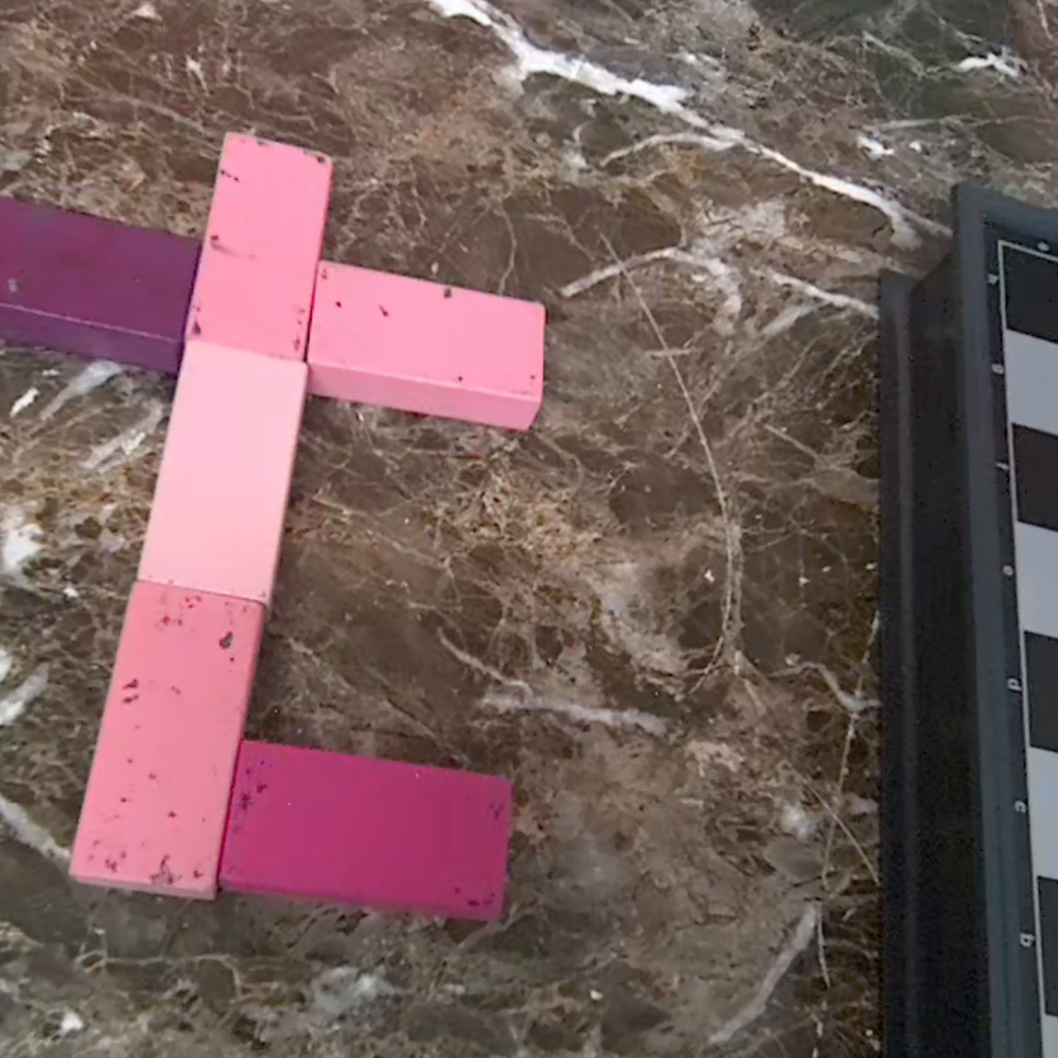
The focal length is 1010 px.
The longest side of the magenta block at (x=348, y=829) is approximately 60 mm.
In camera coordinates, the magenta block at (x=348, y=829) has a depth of 216 mm.
